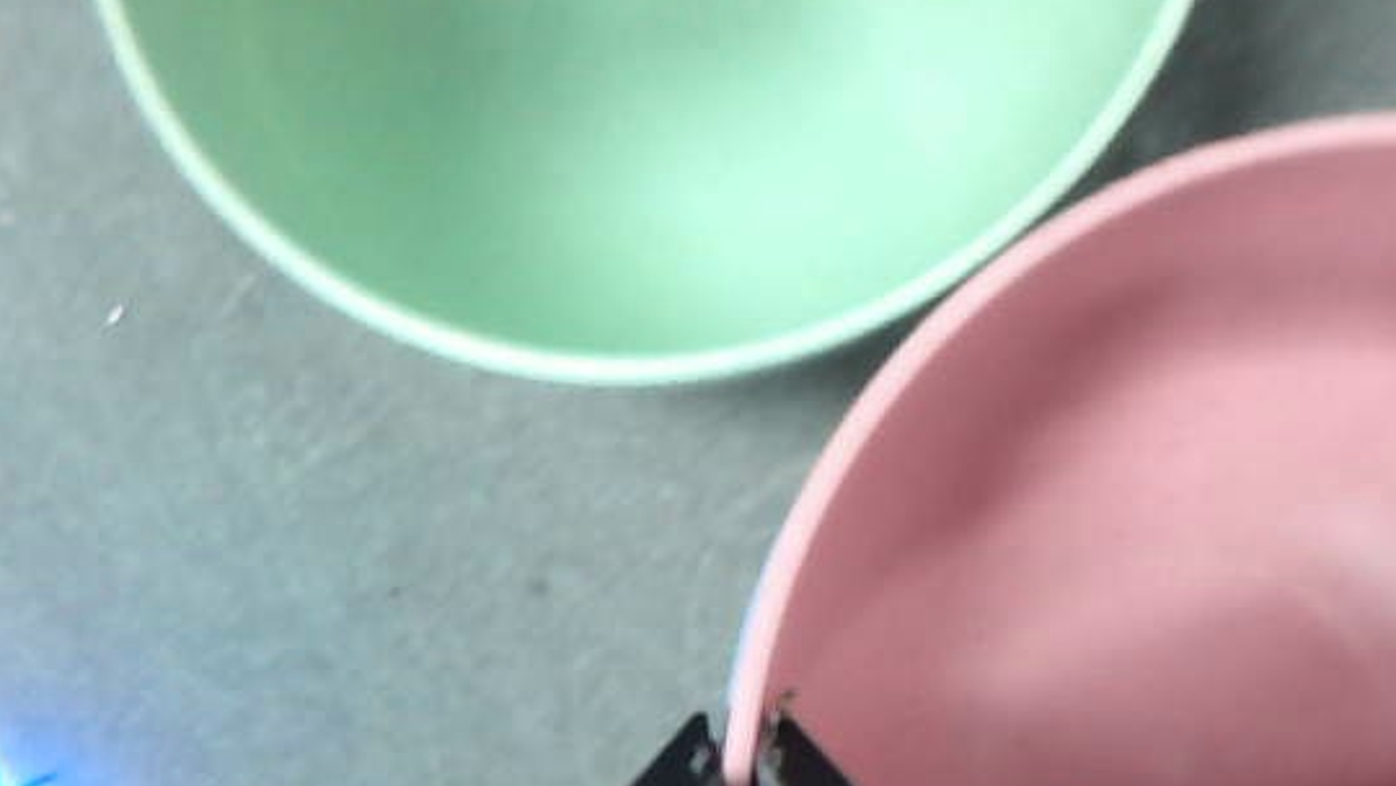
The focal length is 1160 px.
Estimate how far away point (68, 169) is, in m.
0.226
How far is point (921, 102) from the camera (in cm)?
20.4
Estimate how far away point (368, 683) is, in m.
0.218
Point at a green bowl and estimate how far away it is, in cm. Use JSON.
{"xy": [590, 143], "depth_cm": 21.4}
